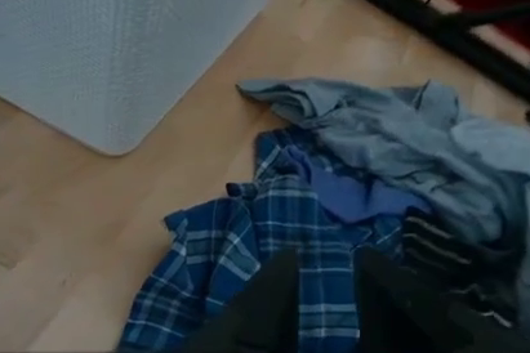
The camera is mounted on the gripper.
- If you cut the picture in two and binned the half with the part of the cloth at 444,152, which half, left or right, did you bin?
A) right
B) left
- A
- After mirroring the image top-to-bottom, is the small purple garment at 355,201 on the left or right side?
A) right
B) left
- A
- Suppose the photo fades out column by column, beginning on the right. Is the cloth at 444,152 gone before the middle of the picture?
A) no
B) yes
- B
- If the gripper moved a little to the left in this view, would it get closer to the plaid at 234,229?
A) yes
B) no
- A
